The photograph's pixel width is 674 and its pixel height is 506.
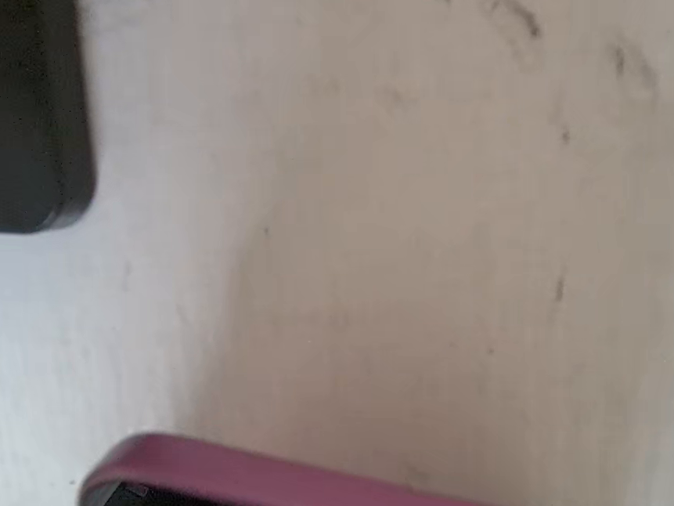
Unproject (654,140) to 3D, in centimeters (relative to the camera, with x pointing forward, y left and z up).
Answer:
(7.4, -4.4, 1.4)

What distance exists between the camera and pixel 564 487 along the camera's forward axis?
86 mm

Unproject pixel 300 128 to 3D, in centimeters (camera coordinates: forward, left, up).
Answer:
(8.2, 0.5, 1.7)

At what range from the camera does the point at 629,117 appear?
74 millimetres

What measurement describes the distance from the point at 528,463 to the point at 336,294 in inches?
1.65

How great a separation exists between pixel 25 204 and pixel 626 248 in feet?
0.303

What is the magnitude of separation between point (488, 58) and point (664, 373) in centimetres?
5.2

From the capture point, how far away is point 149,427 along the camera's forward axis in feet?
0.316

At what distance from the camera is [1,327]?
97 mm

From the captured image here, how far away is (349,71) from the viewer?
3.13 inches

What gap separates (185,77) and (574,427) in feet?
0.264

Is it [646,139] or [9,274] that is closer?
[646,139]

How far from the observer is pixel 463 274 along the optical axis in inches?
3.21

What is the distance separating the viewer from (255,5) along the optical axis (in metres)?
0.080

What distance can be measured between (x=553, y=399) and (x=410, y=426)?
0.024m

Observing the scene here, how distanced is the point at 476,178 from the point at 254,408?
5.2cm

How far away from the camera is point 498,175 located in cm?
7.8

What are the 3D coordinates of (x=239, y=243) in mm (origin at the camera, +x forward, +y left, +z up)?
(87, 16, 1)

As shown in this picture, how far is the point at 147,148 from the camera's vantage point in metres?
0.087
